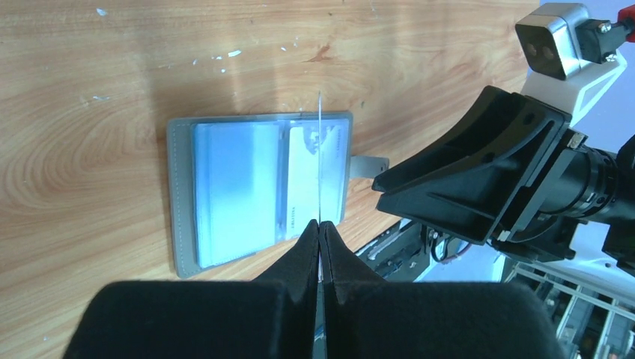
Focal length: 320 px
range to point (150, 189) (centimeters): 18.8
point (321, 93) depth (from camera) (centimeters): 26.0
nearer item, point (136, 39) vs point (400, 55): point (136, 39)
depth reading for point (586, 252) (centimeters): 38.7
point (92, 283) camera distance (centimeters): 18.0
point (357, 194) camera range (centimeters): 32.9
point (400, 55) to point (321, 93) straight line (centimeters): 11.1
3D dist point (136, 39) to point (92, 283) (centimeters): 13.6
